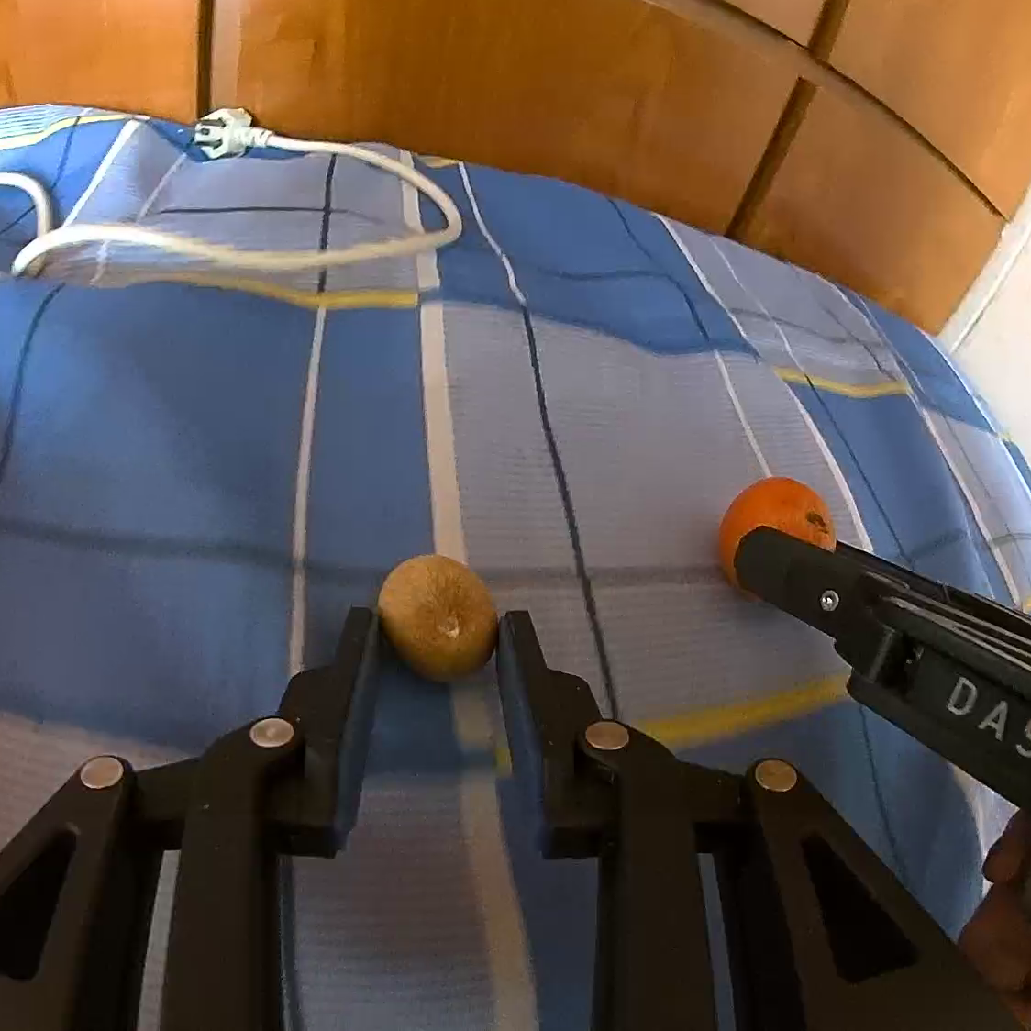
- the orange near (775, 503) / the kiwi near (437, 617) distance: 4.1 inches
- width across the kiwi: 0.9 inches
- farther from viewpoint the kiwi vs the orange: the orange
